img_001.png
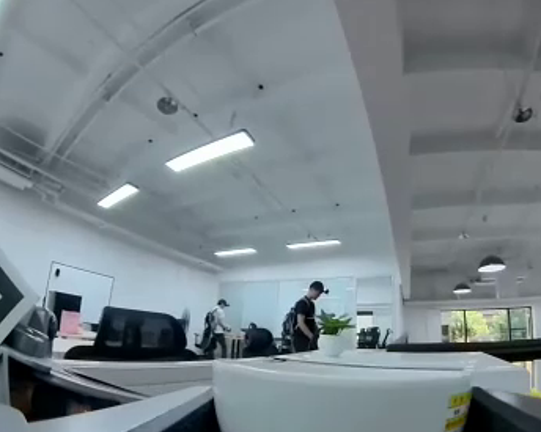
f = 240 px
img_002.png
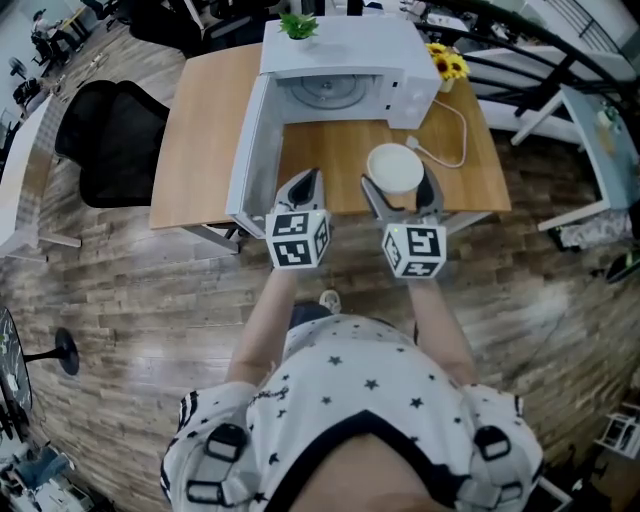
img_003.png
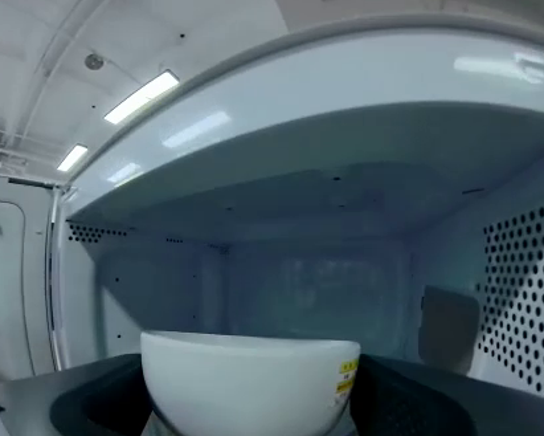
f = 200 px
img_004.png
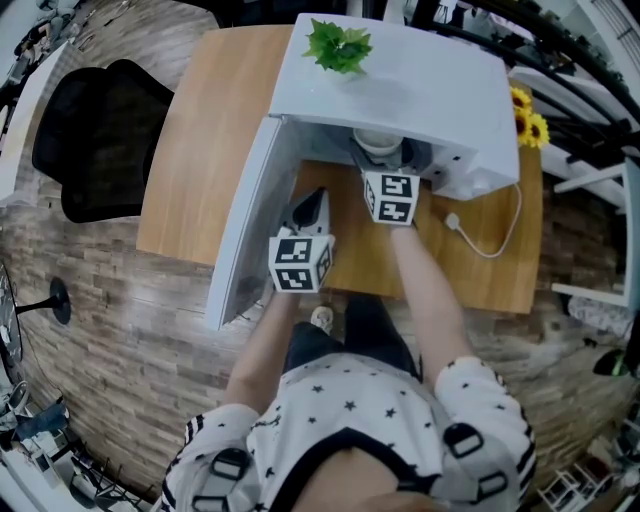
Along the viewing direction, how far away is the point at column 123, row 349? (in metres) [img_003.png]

0.15 meters

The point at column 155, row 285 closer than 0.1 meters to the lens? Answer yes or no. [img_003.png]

no

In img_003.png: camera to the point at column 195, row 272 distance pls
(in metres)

0.28 meters

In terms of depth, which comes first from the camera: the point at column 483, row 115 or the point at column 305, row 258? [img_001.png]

the point at column 483, row 115

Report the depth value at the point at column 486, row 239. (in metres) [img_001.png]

3.72 meters

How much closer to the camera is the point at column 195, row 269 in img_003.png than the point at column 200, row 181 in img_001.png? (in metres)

4.20 meters

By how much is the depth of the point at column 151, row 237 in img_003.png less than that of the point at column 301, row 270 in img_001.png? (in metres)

5.42 meters

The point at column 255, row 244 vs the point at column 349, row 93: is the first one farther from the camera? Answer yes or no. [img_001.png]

yes

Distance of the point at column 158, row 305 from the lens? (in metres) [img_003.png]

0.21 meters

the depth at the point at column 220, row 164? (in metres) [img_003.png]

0.07 meters

